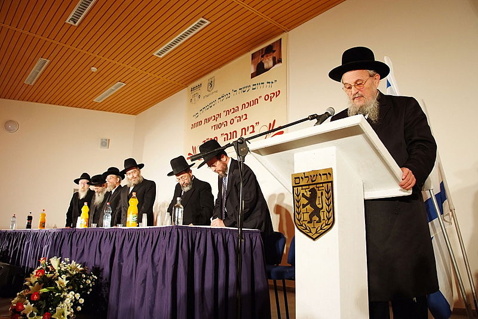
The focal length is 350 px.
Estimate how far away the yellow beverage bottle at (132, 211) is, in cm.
327.1
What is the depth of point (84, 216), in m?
4.397
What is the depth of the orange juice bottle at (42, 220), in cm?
576.6
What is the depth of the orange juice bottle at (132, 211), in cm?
327.1
